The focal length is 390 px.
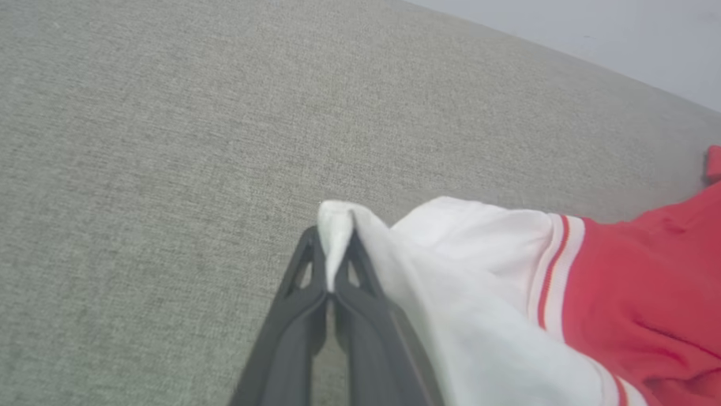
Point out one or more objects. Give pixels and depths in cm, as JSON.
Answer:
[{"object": "mat", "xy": [38, 175], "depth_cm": 14.8}]

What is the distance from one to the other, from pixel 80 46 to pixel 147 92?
55mm

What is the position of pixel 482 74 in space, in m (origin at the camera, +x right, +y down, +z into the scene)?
(0.095, -0.100, 0.305)

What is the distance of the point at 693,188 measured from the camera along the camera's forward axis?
281mm

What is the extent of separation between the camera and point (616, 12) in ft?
1.966

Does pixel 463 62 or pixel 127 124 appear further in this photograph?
pixel 463 62

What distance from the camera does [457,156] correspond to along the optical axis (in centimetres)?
22.3

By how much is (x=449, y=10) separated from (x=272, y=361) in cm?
65.1

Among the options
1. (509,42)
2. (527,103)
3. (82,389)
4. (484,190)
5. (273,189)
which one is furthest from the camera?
(509,42)

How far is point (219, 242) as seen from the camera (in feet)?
0.500

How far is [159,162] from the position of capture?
16.7 cm

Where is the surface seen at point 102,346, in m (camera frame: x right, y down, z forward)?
(-0.086, 0.048, 0.121)

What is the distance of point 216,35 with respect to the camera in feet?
0.789

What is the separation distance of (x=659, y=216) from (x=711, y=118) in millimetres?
271

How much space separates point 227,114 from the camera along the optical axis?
195 mm

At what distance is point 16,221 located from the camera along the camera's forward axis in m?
0.135

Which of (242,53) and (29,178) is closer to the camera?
(29,178)

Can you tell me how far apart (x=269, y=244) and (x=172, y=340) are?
50 millimetres
